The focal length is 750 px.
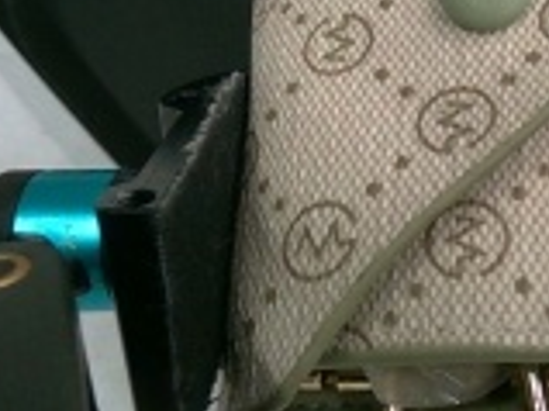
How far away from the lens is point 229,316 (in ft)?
0.305

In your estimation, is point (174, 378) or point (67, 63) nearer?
point (174, 378)

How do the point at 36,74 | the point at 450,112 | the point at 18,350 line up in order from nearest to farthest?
1. the point at 18,350
2. the point at 450,112
3. the point at 36,74

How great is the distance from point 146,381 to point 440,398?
0.032 meters

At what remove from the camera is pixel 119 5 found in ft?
0.625

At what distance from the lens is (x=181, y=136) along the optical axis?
3.49 inches

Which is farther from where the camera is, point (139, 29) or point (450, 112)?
point (139, 29)

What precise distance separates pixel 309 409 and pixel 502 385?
2.5 centimetres

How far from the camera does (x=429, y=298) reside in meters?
0.080

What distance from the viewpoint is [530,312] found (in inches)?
3.04

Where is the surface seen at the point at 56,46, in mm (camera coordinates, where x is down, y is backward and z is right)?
(-38, -188, -51)

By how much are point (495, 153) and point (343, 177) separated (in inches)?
0.70

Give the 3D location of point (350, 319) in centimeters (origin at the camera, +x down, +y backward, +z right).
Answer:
(1.3, -8.3, 0.9)

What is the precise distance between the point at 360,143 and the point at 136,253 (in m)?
0.029

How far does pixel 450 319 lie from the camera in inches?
3.11

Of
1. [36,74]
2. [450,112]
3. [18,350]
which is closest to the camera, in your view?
[18,350]

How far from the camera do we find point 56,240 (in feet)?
0.274

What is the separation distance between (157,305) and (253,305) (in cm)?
1.5

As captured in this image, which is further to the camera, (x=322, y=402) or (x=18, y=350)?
(x=322, y=402)

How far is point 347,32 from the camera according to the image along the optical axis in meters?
0.094

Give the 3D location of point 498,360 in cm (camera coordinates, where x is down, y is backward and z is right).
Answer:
(1.6, -7.7, 2.4)

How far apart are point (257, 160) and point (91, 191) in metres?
0.020

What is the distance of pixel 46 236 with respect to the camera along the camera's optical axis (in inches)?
3.27
